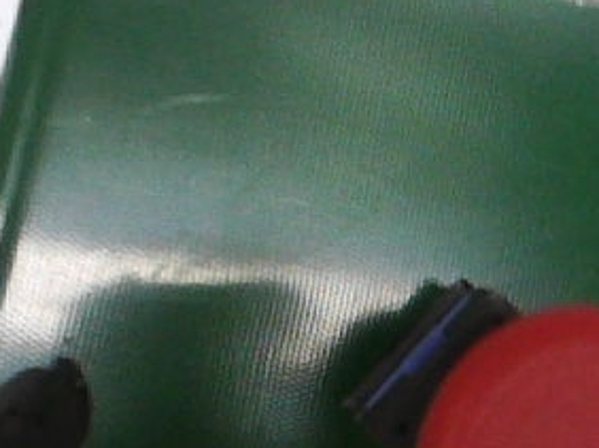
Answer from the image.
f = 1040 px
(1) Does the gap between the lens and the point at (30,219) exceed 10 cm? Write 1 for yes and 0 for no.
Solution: 1
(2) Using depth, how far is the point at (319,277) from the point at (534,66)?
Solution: Best guess: 5.7 cm.
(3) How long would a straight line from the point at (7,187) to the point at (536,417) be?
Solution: I get 10.6 cm.
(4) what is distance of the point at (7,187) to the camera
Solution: The point at (7,187) sits about 18.7 cm away.
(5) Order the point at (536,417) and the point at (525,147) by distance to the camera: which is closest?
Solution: It's the point at (536,417).
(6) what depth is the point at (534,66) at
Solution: Approximately 19.2 cm.
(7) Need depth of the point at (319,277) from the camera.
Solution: Estimated at 18.8 cm.
